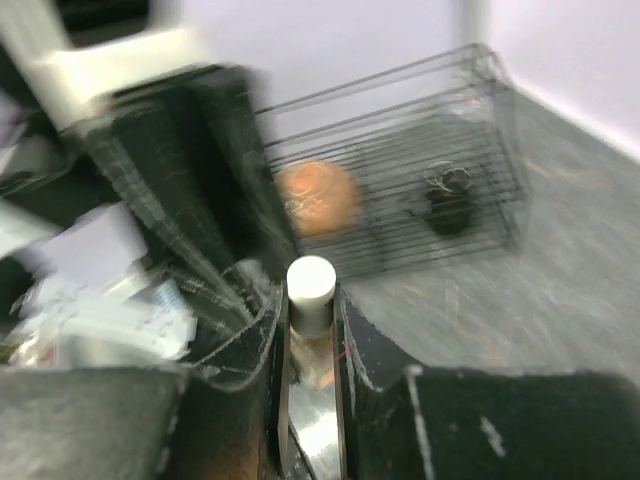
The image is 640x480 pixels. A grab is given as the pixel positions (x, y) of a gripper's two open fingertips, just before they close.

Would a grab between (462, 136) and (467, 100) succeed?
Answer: Yes

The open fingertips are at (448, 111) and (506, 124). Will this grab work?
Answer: Yes

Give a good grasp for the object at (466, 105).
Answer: [[441, 122], [501, 107]]

